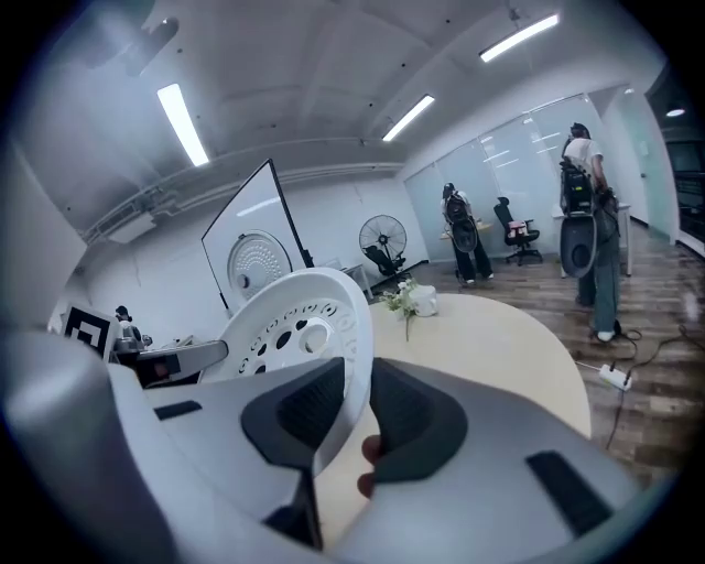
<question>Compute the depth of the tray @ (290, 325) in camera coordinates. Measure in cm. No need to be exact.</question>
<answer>19 cm</answer>
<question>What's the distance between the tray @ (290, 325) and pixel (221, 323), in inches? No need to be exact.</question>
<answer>130 in</answer>
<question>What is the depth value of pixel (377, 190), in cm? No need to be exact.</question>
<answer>386 cm</answer>
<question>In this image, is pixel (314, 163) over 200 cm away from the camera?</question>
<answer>yep</answer>
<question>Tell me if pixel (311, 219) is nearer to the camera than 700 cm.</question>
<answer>yep</answer>
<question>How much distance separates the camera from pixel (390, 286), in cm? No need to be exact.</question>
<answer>348 cm</answer>
